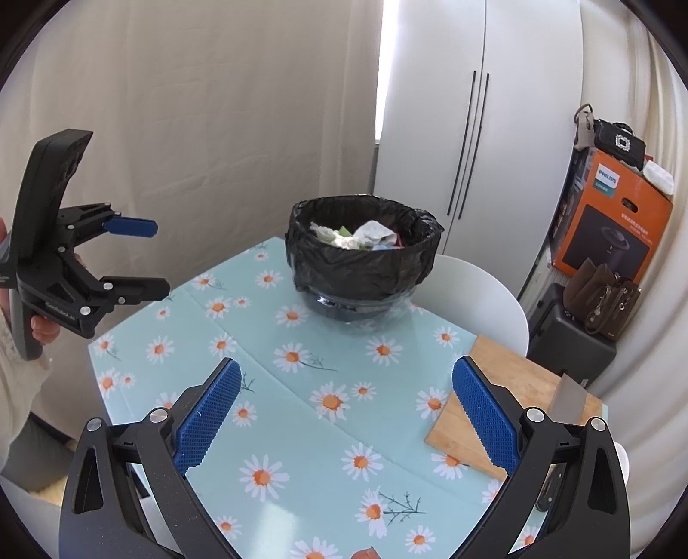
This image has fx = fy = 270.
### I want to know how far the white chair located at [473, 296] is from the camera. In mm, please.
It's about 555 mm away.

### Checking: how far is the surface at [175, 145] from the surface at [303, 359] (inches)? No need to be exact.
I get 26 in.

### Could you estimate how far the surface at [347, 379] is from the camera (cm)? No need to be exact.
It's roughly 40 cm from the lens.

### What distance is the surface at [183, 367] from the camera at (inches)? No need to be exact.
Maybe 15 in.

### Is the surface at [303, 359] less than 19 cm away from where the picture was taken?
No

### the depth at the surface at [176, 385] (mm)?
Around 351 mm.

